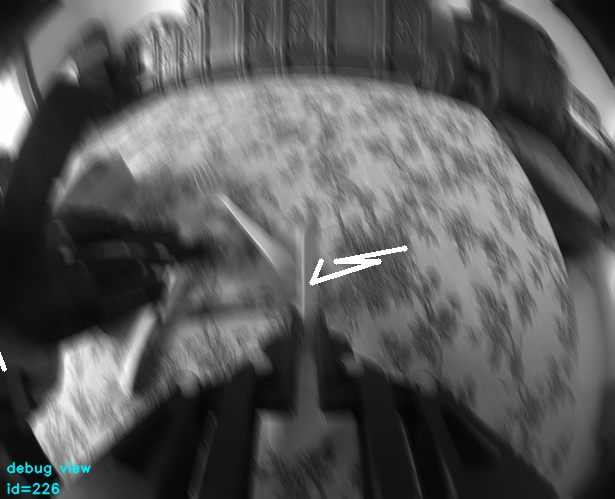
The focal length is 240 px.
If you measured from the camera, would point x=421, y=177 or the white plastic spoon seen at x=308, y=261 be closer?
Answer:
The white plastic spoon seen at x=308, y=261.
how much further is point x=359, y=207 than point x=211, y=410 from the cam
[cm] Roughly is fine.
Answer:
13 centimetres.
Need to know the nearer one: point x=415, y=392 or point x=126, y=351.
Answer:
Point x=415, y=392.
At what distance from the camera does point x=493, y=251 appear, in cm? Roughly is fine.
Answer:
16 centimetres.
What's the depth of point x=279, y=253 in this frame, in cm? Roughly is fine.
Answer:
16 centimetres.
